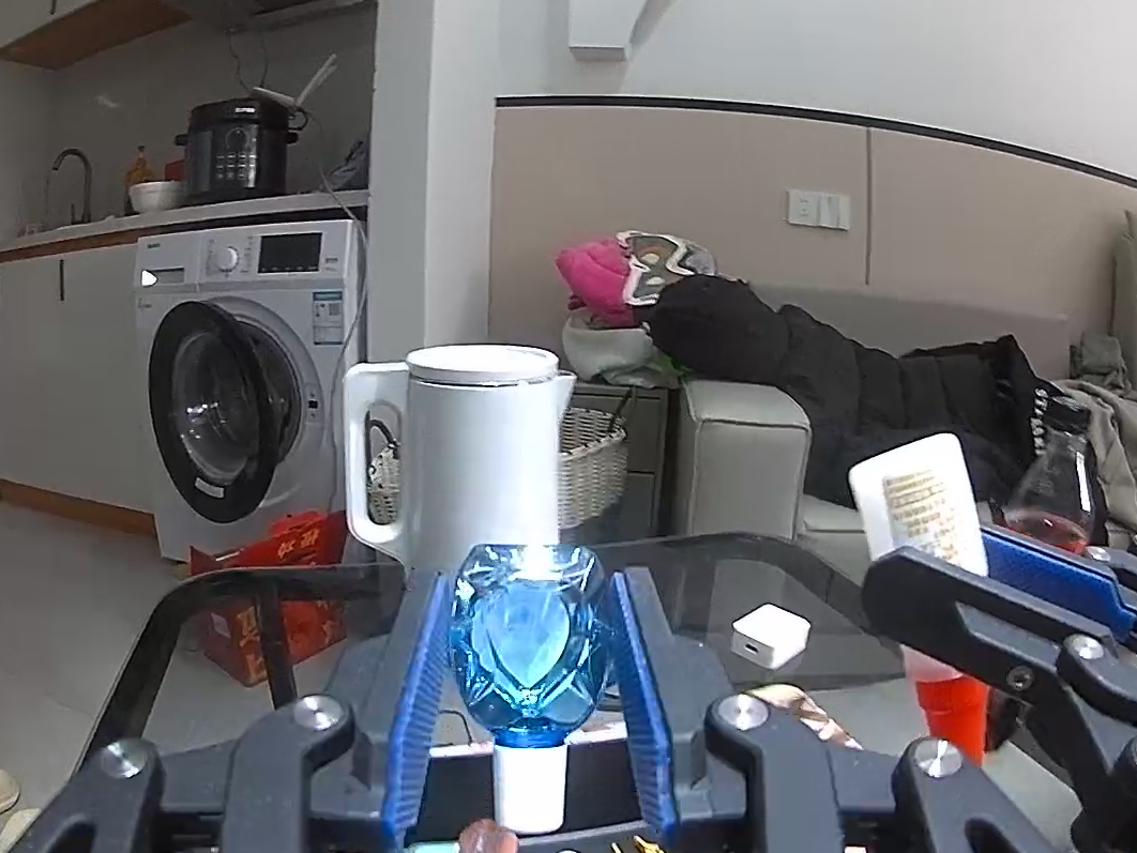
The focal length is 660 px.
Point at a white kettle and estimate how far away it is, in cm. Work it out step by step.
Pixel: (480, 412)
Edges: (345, 459), (558, 459)
Apparent span = 558 - 345 = 213 px
Actual span: about 18.5 cm
Distance from the camera = focal length * actual span / apparent span = 660 * 18.5 / 213 = 57.3 cm
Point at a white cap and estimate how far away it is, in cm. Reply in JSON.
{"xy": [527, 774], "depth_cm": 11.3}
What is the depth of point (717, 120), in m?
1.600
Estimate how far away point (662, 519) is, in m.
1.420
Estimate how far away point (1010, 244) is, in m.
1.486
